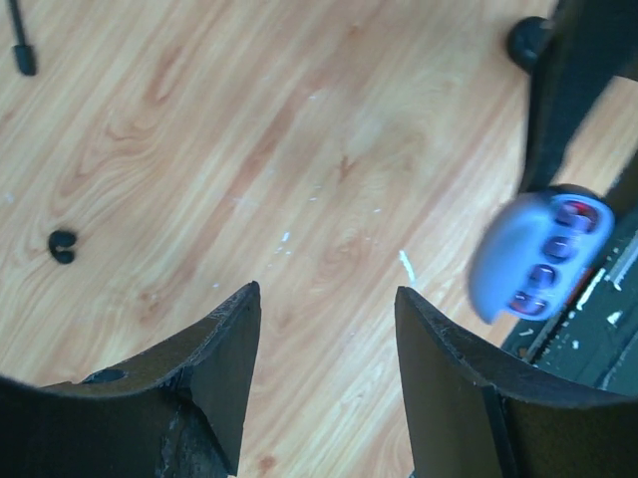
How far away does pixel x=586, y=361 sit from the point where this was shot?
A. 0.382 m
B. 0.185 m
A.
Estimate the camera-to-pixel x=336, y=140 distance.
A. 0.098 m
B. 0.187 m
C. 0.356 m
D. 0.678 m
C.
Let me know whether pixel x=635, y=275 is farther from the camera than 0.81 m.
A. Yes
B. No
B.
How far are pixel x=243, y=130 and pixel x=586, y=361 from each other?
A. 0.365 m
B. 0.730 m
A.
